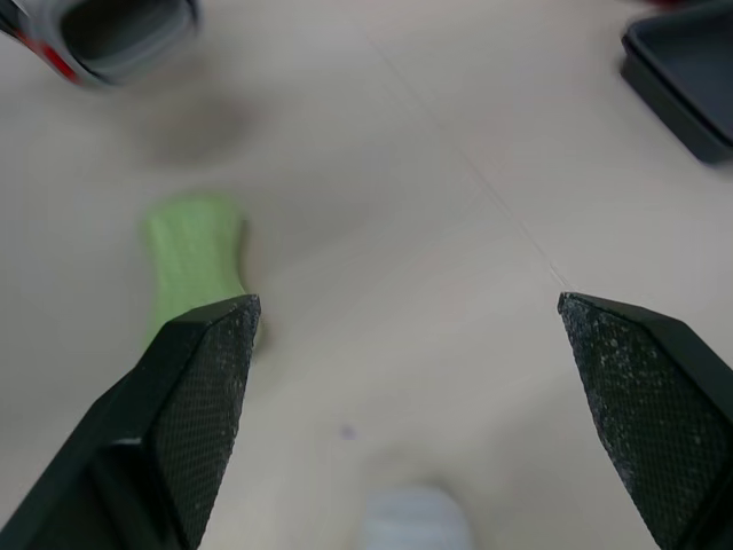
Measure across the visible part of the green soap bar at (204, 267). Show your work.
Real size ≈ 3.6 cm
Edges: (155, 269), (238, 267)
Apparent size = √((238 − 155)² + (269 − 267)²) = 83 px
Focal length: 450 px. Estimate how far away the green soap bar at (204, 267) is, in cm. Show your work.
Distance from the camera = focal length × real size ÷ apparent size = 450 × 3.6 ÷ 83 = 19.5 cm
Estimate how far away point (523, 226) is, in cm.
23.1
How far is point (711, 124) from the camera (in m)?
0.25
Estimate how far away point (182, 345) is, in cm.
6.9
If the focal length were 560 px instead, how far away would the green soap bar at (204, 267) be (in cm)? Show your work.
Distance from the camera = focal length × real size ÷ apparent size = 560 × 3.6 ÷ 83 = 24.3 cm
